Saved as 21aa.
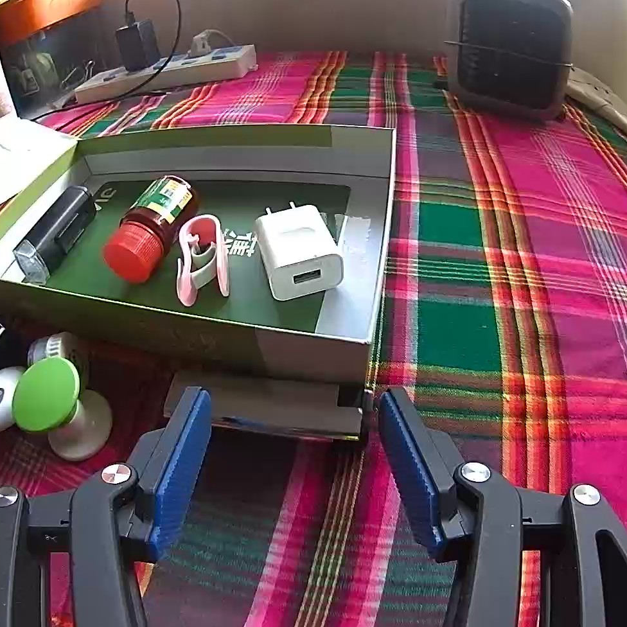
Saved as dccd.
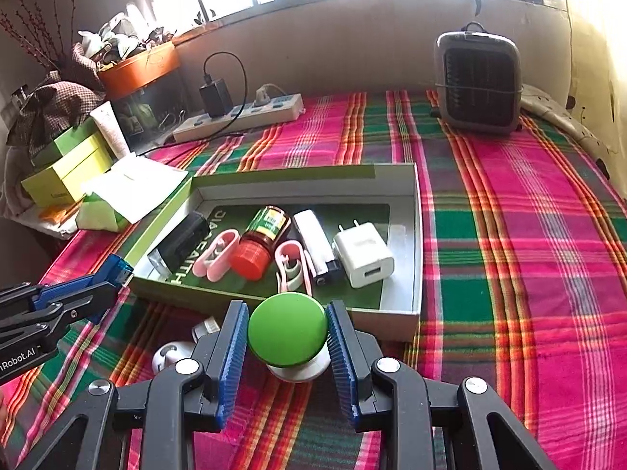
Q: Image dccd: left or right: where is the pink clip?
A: left
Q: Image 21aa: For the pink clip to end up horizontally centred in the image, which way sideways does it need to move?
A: right
